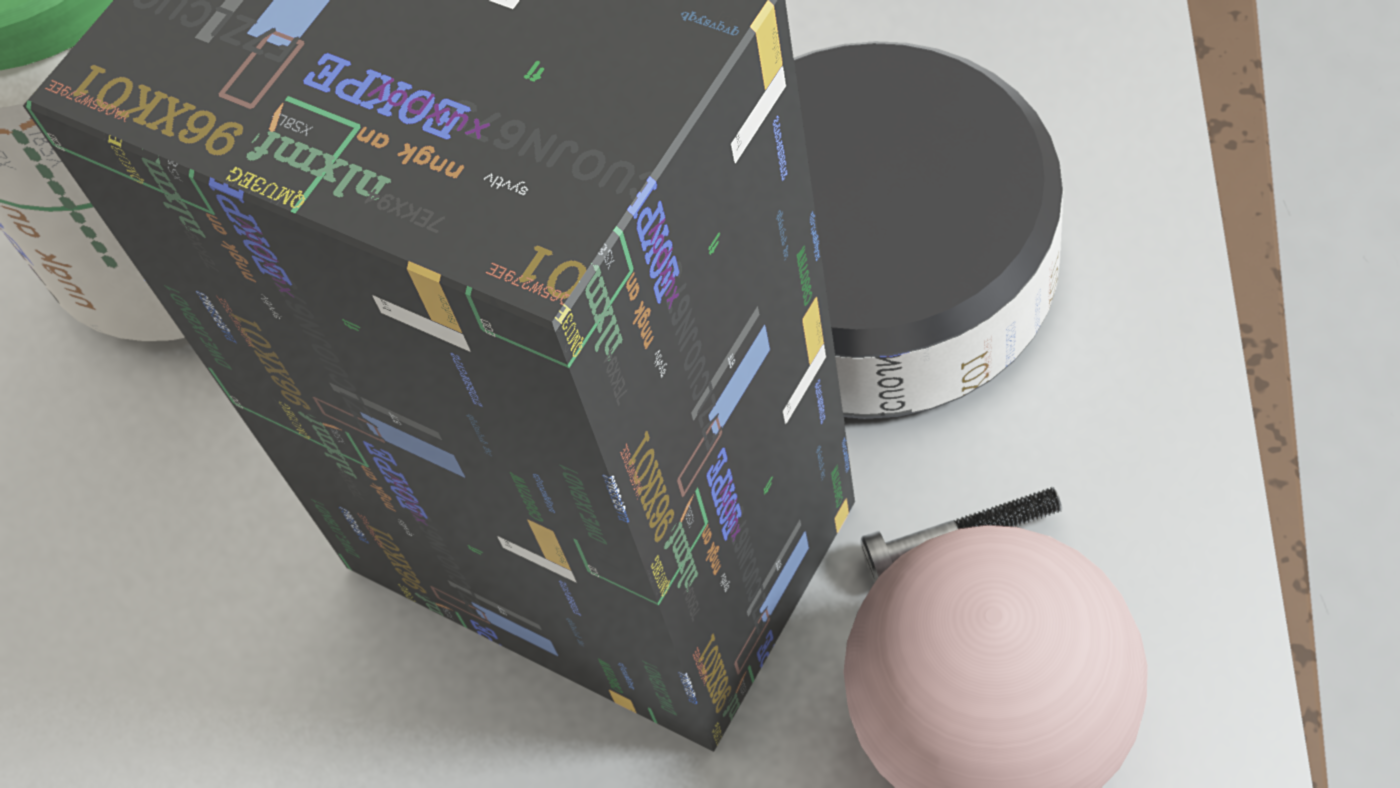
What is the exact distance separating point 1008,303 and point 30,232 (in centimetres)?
21.5

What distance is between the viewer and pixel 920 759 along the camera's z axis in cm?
33.7

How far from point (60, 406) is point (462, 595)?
0.130 meters

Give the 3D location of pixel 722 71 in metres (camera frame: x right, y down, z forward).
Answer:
(0.003, -0.045, 0.263)

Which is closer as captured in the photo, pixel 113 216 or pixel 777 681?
pixel 113 216

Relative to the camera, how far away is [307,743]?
15.72 inches

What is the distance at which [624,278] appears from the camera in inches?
10.18

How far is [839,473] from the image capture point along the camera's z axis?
39.0cm

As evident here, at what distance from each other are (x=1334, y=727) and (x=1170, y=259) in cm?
103.5

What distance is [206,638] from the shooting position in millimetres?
415

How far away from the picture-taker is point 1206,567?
1.286ft

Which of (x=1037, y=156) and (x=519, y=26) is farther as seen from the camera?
(x=1037, y=156)

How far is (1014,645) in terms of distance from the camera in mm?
330

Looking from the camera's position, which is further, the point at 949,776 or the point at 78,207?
the point at 78,207

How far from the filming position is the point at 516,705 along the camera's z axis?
397mm

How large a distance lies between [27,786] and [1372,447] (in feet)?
4.141

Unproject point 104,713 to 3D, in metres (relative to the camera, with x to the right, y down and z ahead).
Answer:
(-0.130, 0.070, 0.409)
